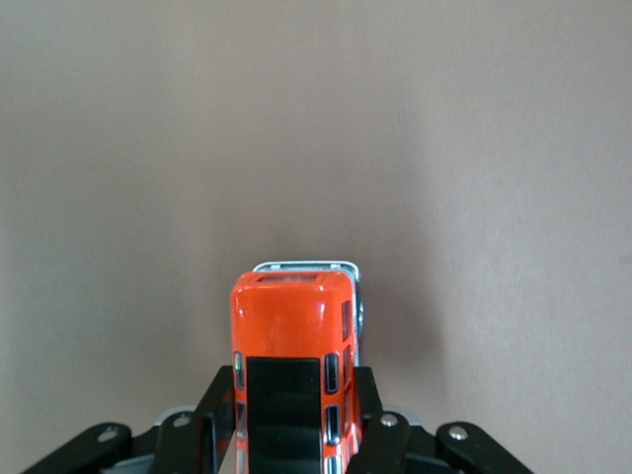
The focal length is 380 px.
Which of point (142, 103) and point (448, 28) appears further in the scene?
point (142, 103)

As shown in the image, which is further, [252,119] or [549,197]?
[252,119]

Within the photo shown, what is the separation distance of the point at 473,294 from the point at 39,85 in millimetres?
267

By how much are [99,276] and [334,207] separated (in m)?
0.14

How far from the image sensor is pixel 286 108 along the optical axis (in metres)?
0.19

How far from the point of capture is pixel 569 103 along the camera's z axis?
0.534 feet

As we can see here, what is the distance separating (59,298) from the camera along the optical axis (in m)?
0.22

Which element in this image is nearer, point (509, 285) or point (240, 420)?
point (240, 420)

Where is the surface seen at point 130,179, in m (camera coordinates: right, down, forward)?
(-0.104, -0.034, 0.210)

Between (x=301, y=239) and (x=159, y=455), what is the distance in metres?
0.11

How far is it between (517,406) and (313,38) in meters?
0.20

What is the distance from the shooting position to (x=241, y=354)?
0.436ft

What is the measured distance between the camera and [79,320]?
21.7 cm

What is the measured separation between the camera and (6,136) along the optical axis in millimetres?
228

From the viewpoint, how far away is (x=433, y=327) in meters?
0.17

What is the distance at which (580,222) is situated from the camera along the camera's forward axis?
0.16 meters

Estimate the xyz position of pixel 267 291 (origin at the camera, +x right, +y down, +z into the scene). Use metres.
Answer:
(-0.018, 0.017, 0.132)
